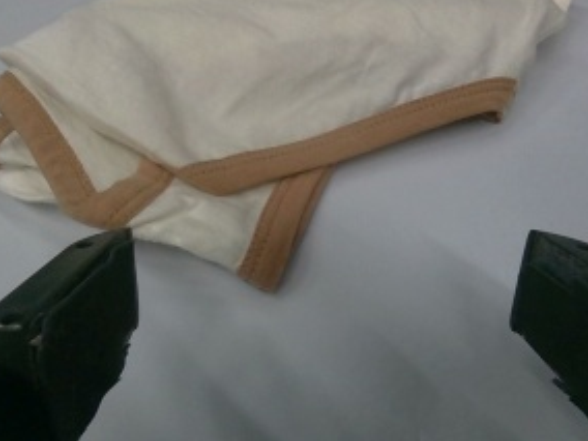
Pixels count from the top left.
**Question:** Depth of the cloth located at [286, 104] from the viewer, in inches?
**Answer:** About 6.4 in.

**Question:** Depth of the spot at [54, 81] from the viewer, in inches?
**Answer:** About 5.8 in.

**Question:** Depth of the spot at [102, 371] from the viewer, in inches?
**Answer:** About 3.0 in.

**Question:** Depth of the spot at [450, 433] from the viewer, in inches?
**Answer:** About 4.5 in.

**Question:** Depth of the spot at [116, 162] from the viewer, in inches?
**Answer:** About 5.8 in.

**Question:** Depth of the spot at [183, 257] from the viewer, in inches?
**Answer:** About 5.7 in.

